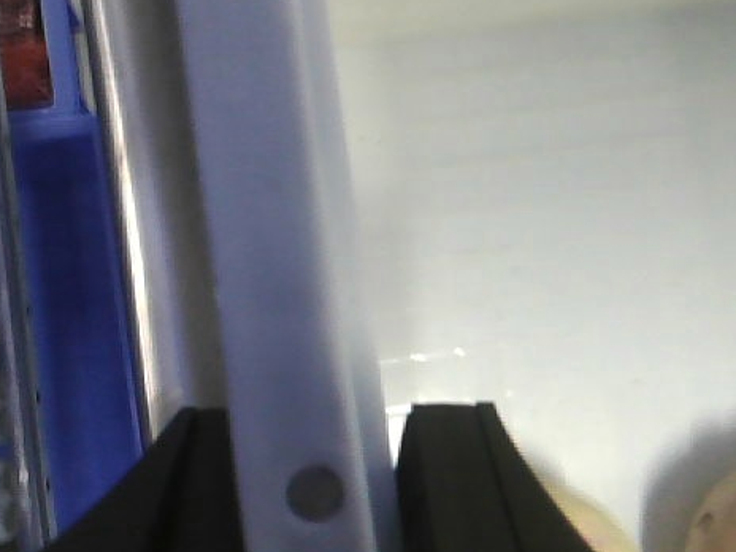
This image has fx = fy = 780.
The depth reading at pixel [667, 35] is 32 cm.
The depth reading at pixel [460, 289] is 31 cm.
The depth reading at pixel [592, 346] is 31 cm.
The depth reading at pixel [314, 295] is 8 cm.
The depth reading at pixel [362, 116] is 30 cm.
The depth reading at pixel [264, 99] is 8 cm.
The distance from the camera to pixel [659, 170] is 32 cm.
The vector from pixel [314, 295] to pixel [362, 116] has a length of 23 cm.
